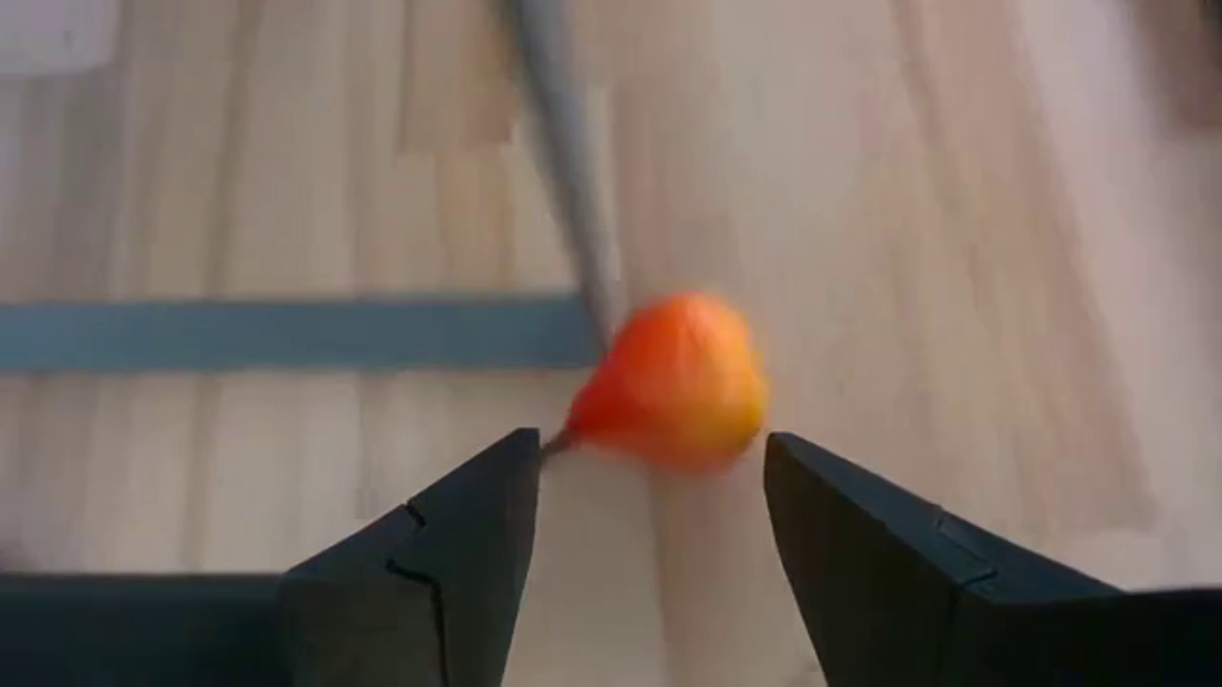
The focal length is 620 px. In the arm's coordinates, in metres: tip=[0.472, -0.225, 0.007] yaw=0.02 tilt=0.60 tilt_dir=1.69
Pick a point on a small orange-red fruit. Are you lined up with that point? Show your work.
Small orange-red fruit: pixel (671, 378)
Spot straight below the gripper: (664, 453)
Error right in the picture ~ 0.001 m
Error up in the picture ~ 0.014 m
Picture right, in the arm's axes = (cos(yaw), sin(yaw)) = (cos(0.02), sin(0.02)) = (1.000, 0.020)
Picture up, in the arm's axes = (-sin(yaw), cos(yaw)) = (-0.020, 1.000)
Move = error right * picture right + error up * picture up = 0.001 * (1.000, 0.020) + 0.014 * (-0.020, 1.000) = (0.001, 0.014) m
New position = tip + move = (0.472, -0.225) + (0.001, 0.014) = (0.473, -0.211) m
Distance to move = sqrt(0.001**2 + 0.014**2) = 0.014 m
Lined up (within 0.02 m)? 0.014 < 0.02, so yes
